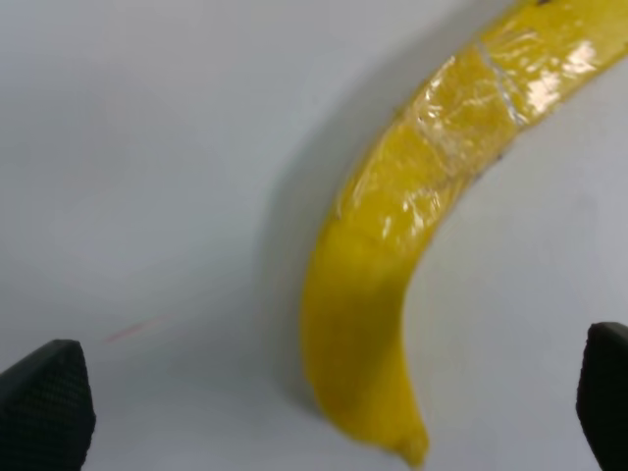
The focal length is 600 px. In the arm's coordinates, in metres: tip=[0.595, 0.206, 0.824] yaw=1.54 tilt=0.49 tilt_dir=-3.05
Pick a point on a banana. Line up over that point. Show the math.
Banana: pixel (392, 286)
Spot straight below the gripper: (342, 346)
Offset right in the picture ≈ 0.015 m
Offset up in the picture ≈ 0.016 m
Picture right, in the arm's axes = (cos(yaw), sin(yaw)) = (cos(1.54), sin(1.54)) = (0.031, 1.000)
Picture up, in the arm's axes = (-sin(yaw), cos(yaw)) = (-1.000, 0.031)
Move = offset right × picture right + offset up × picture up = 0.015 × (0.031, 1.000) + 0.016 × (-1.000, 0.031) = (-0.016, 0.015) m
Target = tip + move = (0.595, 0.206) + (-0.016, 0.015) = (0.579, 0.221) m
Distance to move = √((-0.016)² + 0.015²) = 0.022 m
Lined up already (within 0.02 m)? 0.022 ≥ 0.02, so no
